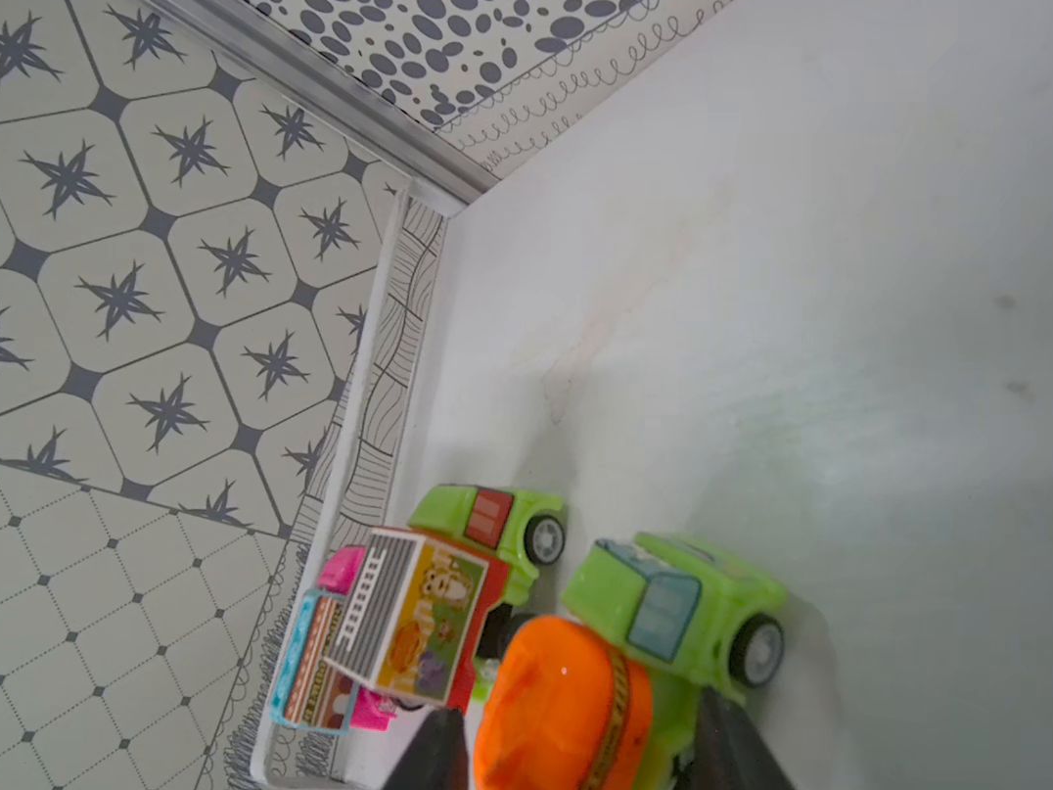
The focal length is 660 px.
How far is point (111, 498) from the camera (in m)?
0.454
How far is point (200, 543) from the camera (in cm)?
48.8
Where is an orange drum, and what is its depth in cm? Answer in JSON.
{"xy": [566, 724], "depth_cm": 9.6}
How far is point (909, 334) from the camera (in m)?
0.114
